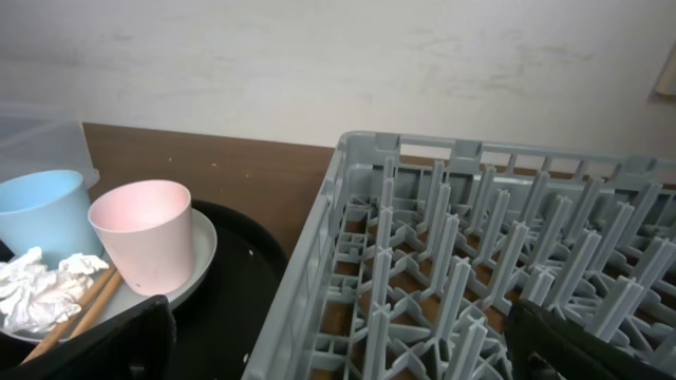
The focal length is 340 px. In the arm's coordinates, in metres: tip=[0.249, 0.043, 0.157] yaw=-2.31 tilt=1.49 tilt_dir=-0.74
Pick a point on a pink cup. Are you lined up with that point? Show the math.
Pink cup: pixel (143, 232)
Going straight down, the gripper lands: below the image
Gap right in the image ≈ -0.145 m
Gap up in the image ≈ 0.144 m
Image right, in the arm's axes = (cos(yaw), sin(yaw)) = (cos(-2.31), sin(-2.31)) = (-0.674, -0.739)
Image up, in the arm's axes = (-sin(yaw), cos(yaw)) = (0.739, -0.674)
Move = gap right · image right + gap up · image up = -0.145 · (-0.674, -0.739) + 0.144 · (0.739, -0.674) = (0.204, 0.010) m
New position = tip + move = (0.249, 0.043) + (0.204, 0.010) = (0.453, 0.053) m
Distance to move = √(0.204² + 0.010²) = 0.204 m
Lined up (within 0.02 m)? 0.204 ≥ 0.02, so no
